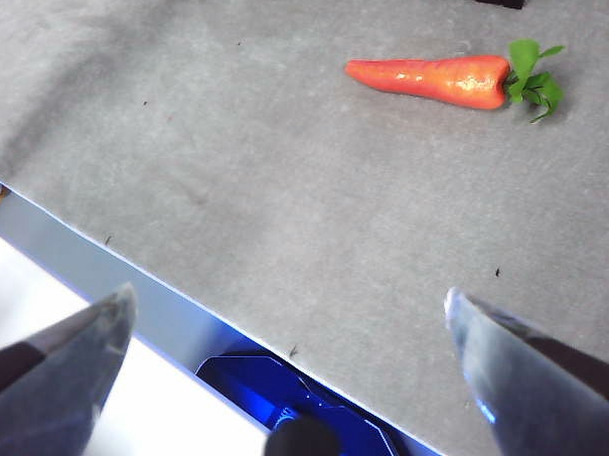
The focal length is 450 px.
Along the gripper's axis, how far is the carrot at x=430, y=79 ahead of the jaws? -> 0.272 m.
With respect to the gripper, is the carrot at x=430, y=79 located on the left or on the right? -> Right.
